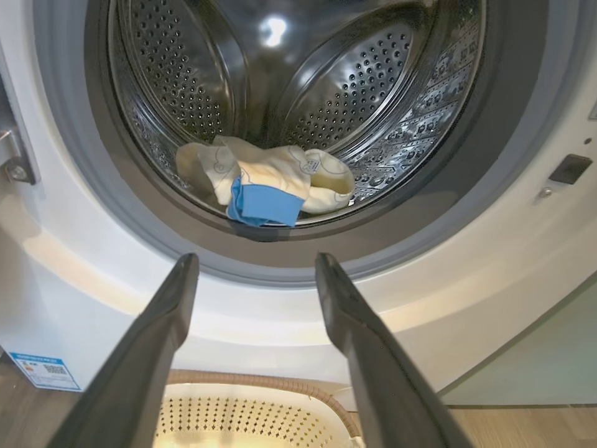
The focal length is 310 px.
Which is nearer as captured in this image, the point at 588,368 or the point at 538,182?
the point at 538,182

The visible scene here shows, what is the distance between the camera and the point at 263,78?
1.768ft

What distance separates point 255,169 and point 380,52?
37.5 centimetres

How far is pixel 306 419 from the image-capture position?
1.421ft

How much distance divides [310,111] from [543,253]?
1.420ft

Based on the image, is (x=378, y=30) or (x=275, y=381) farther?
(x=378, y=30)

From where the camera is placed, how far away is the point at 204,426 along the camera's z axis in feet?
1.46

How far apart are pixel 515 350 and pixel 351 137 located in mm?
416

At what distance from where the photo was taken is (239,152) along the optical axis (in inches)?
12.68

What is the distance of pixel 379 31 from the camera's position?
0.51 m

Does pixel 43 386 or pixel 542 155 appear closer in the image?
pixel 542 155

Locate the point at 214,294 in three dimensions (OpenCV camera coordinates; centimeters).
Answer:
(-8.7, 7.4, 31.1)

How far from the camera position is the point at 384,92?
0.56 m

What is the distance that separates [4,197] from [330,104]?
1.702ft

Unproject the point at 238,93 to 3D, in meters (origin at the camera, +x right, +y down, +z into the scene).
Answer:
(-0.111, -0.243, 0.548)

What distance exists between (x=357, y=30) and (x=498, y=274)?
43.2 centimetres

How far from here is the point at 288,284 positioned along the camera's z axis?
1.018 ft

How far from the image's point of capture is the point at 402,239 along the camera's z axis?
283mm

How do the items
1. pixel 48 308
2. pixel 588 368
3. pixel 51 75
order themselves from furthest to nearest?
pixel 588 368 → pixel 48 308 → pixel 51 75

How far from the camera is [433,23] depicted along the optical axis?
0.48m

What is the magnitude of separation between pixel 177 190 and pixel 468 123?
0.26 metres

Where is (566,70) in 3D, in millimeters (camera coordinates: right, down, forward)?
(159, -92, 191)

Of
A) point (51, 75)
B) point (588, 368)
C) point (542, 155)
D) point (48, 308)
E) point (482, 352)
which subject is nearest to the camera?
point (51, 75)
